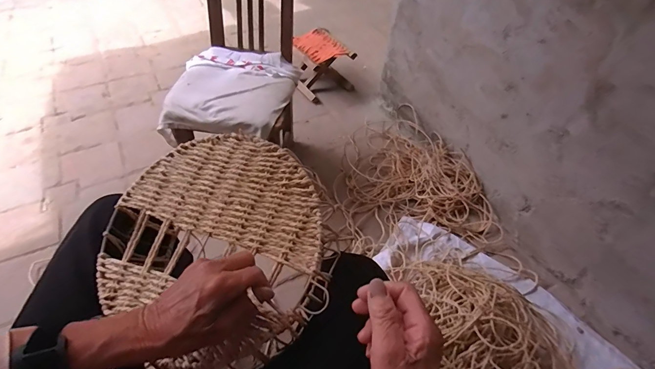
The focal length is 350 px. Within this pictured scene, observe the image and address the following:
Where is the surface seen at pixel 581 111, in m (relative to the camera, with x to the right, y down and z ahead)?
(0.599, -0.174, 0.825)

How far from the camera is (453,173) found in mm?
1231

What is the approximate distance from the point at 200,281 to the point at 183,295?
0.020 metres

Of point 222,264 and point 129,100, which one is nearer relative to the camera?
point 222,264

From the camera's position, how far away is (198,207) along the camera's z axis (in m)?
0.443

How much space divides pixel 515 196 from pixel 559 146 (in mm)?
218

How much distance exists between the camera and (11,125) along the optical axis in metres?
1.357

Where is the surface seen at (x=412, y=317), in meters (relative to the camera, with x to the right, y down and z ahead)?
(0.071, 0.112, 0.294)

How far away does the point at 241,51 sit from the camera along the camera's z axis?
1105 mm

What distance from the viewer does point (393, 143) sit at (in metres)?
1.385

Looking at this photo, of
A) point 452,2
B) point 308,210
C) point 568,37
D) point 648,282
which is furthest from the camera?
point 452,2

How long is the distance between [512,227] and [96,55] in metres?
2.054

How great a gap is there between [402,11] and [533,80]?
0.552 metres

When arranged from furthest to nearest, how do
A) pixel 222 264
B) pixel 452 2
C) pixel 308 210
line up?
pixel 452 2 → pixel 308 210 → pixel 222 264

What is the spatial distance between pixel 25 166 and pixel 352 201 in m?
1.178

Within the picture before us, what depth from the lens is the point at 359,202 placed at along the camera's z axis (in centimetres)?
118.2

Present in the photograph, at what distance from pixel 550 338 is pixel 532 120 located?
57.1 centimetres

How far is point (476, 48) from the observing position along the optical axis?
1.019m

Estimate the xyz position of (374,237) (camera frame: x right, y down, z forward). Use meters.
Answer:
(0.142, 0.162, 1.066)

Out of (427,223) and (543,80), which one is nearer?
(543,80)

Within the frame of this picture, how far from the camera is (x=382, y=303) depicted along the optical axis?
0.295m

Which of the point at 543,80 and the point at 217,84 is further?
the point at 217,84

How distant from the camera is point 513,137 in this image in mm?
1015
